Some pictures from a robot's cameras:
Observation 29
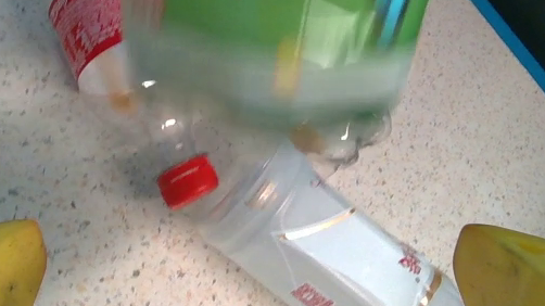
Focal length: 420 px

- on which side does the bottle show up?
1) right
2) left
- 1
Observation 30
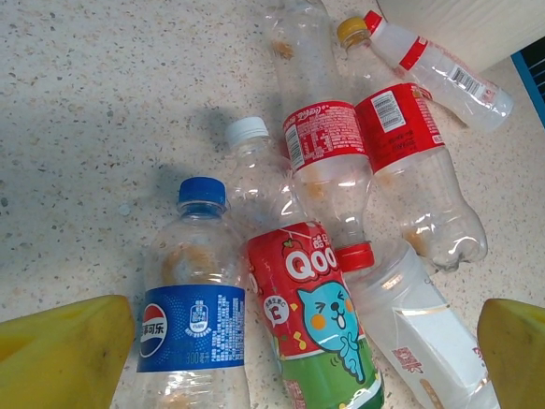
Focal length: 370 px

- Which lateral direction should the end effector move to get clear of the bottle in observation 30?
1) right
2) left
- 1
